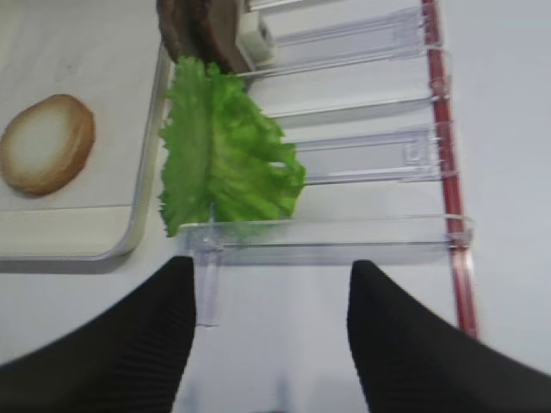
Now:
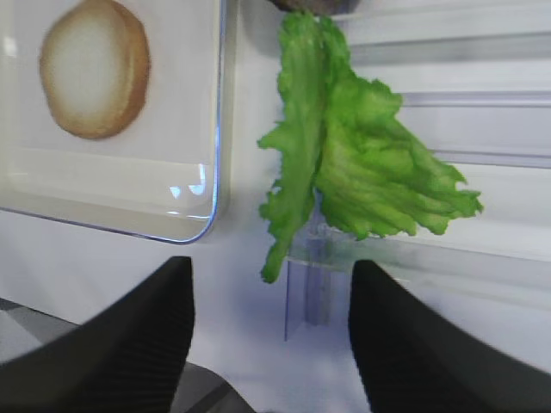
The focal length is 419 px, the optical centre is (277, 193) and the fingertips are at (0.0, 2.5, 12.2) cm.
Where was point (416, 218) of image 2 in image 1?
[276, 202]
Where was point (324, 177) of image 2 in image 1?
[213, 176]
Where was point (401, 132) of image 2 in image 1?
[248, 104]
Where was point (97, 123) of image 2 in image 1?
[41, 177]
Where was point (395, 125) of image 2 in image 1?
[245, 100]
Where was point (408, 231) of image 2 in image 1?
[273, 217]
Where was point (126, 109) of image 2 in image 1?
[69, 166]
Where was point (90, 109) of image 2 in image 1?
[37, 168]
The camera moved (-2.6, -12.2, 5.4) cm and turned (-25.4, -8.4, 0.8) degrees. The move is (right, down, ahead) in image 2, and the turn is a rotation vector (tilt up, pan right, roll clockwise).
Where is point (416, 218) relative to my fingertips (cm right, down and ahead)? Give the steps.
In image 1: (276, 202)
Lens distortion: small
Without the rotation = (276, 202) rotated by (25.4, 8.4, -0.8) degrees = (341, 3)
Disparity in y = 3 - 218 = -215 px
Pixels from centre = 3 - 193 = -190 px
Depth = (focal length · move down - pixels from centre · move ahead) / disparity = (419 · (-12.2) - (-190) · 5.4) / (-215) = (-5111.8 - (-1026)) / (-215) = -4085.8 / (-215) = 19.0 cm
Right of the camera = (x - centre x) · depth / focal length = (416 - 277) · 19.0 / 419 = 6.3 cm
Down from the camera = (y - centre y) · depth / focal length = (218 - 193) · 19.0 / 419 = 1.1 cm
From the fingertips = (right, down, depth) - fingertips = (6.3, 1.1, 19.0) - (0.0, 2.5, 12.2) = (6.3, -1.4, 6.8) cm
Between the fingers? no
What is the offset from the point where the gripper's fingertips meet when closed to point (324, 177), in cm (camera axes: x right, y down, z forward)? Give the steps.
In image 1: (213, 176)
Lens distortion: small
Without the rotation = (213, 176) rotated by (25.4, 8.4, -0.8) degrees = (270, -25)
Disparity in y = -25 - 177 = -202 px
Pixels from centre = -25 - 193 = -218 px
Depth = (focal length · move down - pixels from centre · move ahead) / disparity = (419 · (-12.2) - (-218) · 5.4) / (-202) = (-5111.8 - (-1177.2)) / (-202) = -3934.6 / (-202) = 19.5 cm
Right of the camera = (x - centre x) · depth / focal length = (324 - 277) · 19.5 / 419 = 2.2 cm
Down from the camera = (y - centre y) · depth / focal length = (177 - 193) · 19.5 / 419 = -0.7 cm
From the fingertips = (right, down, depth) - fingertips = (2.2, -0.7, 19.5) - (0.0, 2.5, 12.2) = (2.2, -3.2, 7.3) cm
Between the fingers? no
